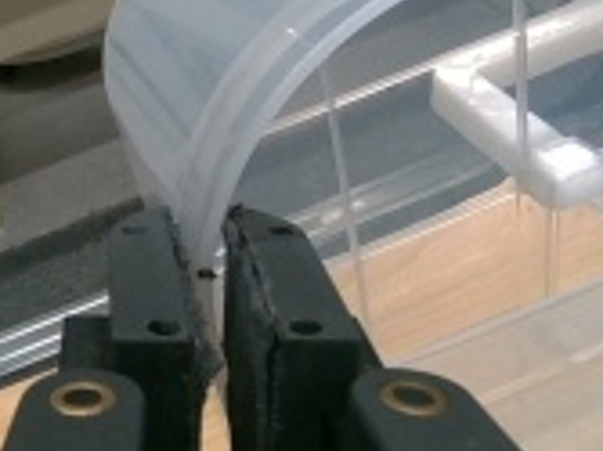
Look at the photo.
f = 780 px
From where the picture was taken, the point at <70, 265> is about 133.5 cm away.
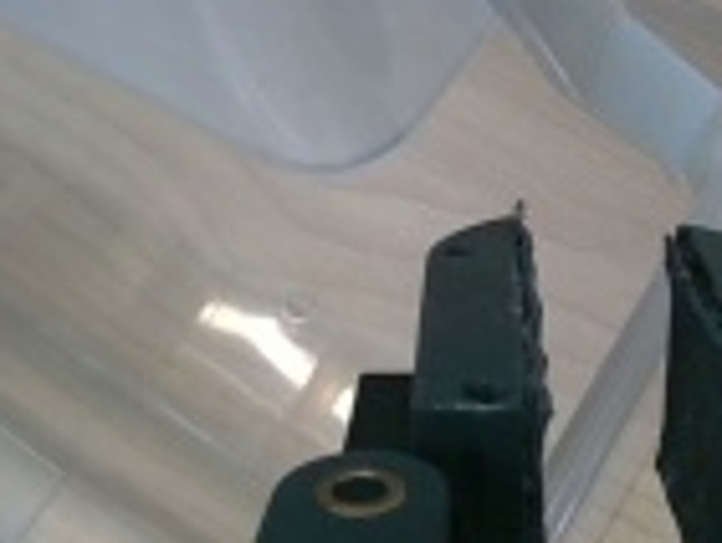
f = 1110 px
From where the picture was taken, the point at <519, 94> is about 24.3 cm away.
